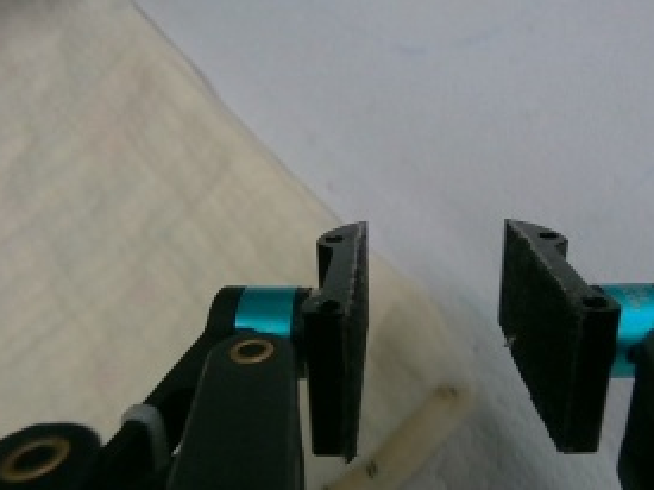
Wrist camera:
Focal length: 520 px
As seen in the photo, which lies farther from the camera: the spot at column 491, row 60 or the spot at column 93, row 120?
It would be the spot at column 93, row 120.
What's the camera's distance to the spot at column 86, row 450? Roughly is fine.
I'd estimate 56 mm.
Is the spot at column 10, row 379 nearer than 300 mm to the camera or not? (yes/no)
yes
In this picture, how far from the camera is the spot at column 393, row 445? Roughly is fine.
113 mm from the camera.
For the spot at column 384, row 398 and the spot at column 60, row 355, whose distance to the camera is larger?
The spot at column 60, row 355, it's more distant.
